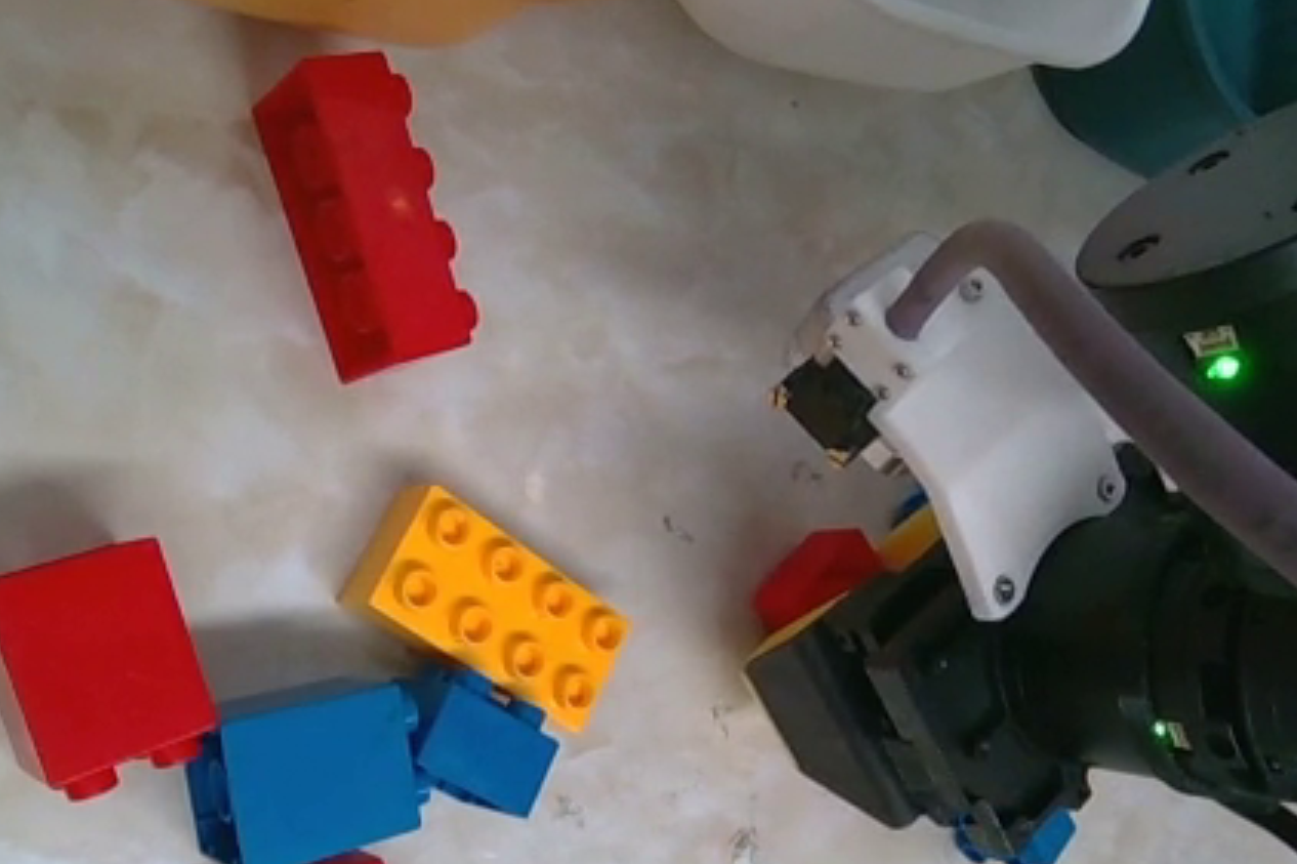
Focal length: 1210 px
Between the white tub at <898, 7> and the blue brick at <305, 776>, the greater distance from the camera belongs to the white tub.
The real-world width of the blue brick at <305, 776> is close to 4.5 centimetres.
A gripper closing on the yellow brick at <441, 576> needs an opening of about 3.0 centimetres.
Measured along its longest side, the yellow brick at <441, 576> is about 6.5 centimetres.
